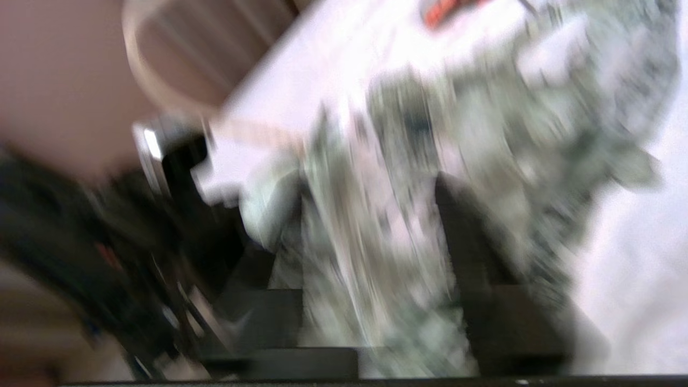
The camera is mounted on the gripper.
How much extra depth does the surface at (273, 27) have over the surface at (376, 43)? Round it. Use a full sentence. The surface at (273, 27) is farther from the camera than the surface at (376, 43) by 80 cm.
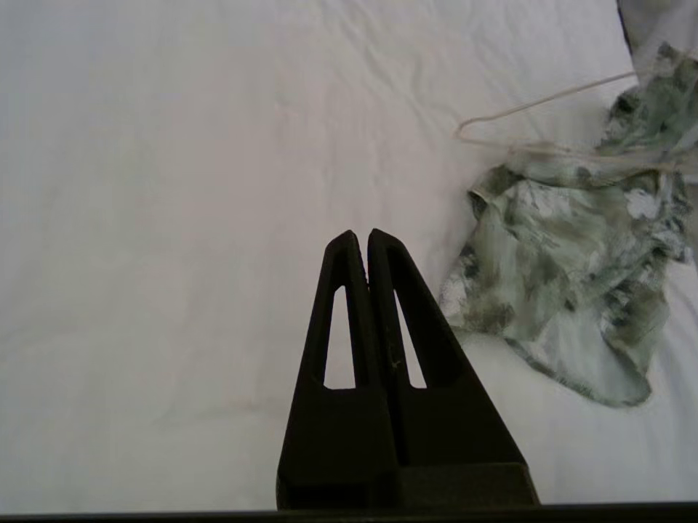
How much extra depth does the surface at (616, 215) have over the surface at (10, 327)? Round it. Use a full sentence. The surface at (616, 215) is farther from the camera than the surface at (10, 327) by 27 cm.
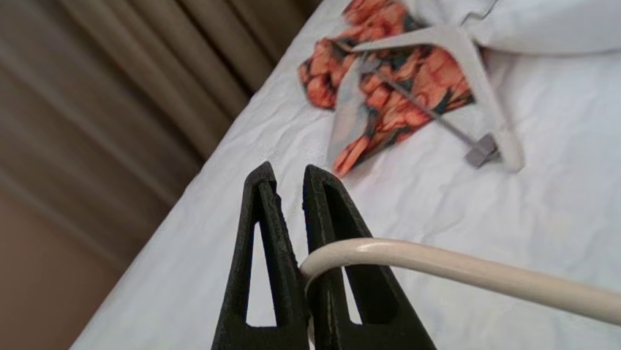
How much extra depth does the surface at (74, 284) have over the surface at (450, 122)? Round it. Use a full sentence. The surface at (74, 284) is farther from the camera than the surface at (450, 122) by 75 cm.
